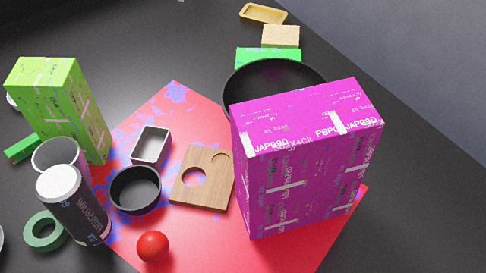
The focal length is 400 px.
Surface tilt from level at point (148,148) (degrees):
0
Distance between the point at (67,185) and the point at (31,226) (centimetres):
15
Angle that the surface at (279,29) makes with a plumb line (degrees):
90
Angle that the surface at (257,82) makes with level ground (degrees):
48
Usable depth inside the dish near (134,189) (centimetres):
3
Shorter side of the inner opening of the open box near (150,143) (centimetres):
4
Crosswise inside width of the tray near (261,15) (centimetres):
4
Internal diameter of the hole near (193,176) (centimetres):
4
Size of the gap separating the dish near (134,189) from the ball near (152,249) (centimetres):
4
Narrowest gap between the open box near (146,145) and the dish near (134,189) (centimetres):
1
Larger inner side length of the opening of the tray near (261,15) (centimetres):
8
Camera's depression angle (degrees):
52
